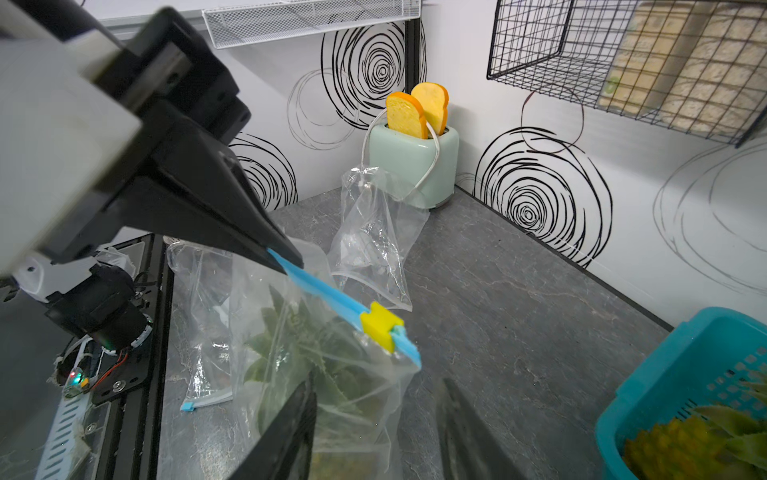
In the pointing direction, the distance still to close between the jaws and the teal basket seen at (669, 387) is 13.6 centimetres.
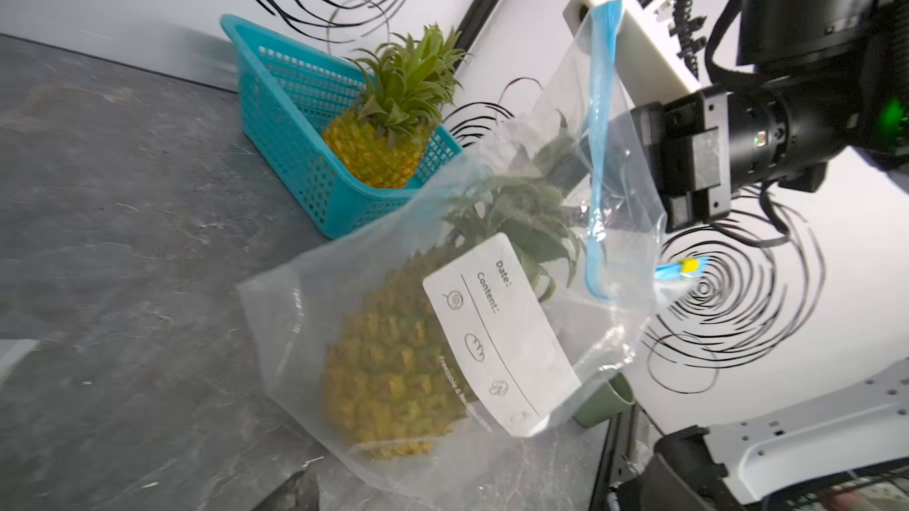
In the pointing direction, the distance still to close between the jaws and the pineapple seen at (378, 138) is 33.2 centimetres.
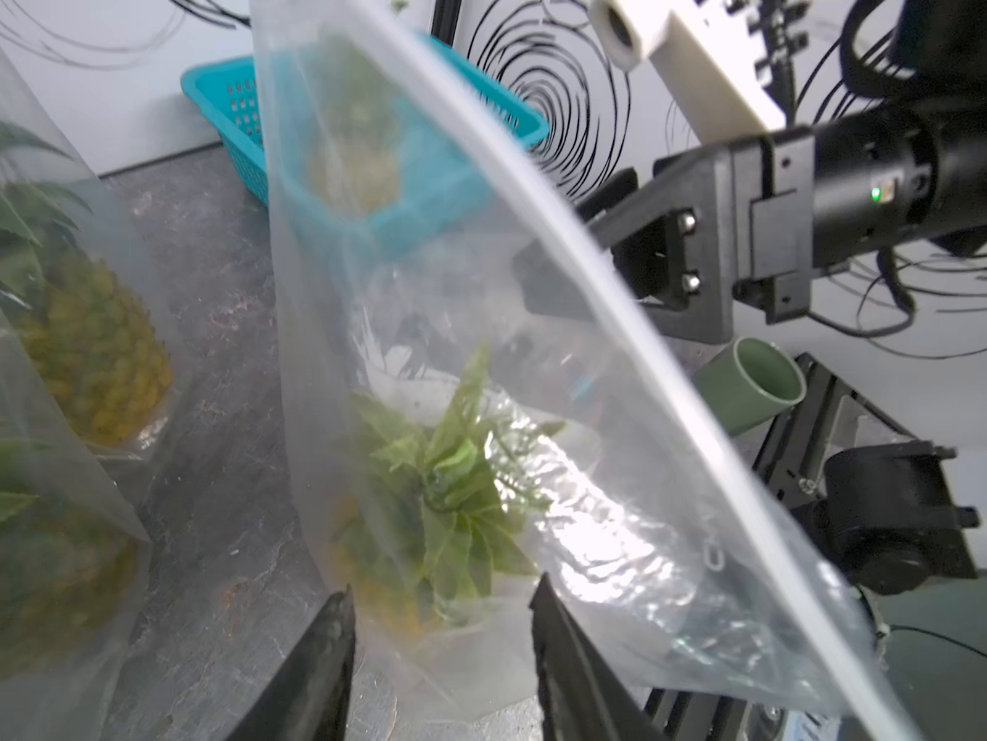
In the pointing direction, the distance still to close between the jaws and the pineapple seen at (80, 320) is 16.4 centimetres.
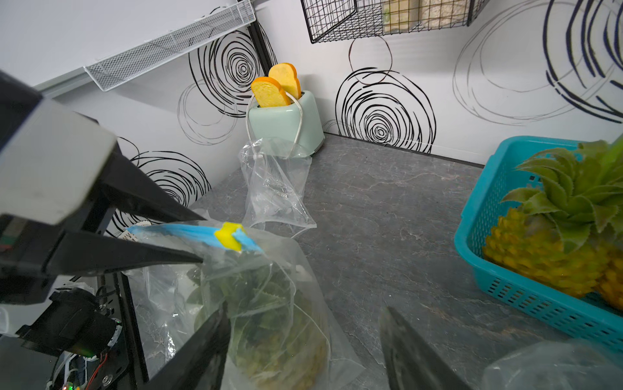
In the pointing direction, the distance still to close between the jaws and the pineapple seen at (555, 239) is 11.5 centimetres.
